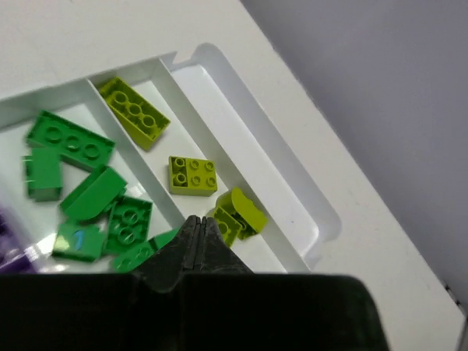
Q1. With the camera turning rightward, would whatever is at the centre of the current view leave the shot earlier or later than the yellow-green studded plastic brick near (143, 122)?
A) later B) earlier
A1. A

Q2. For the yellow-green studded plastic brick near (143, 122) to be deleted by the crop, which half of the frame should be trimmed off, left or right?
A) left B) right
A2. A

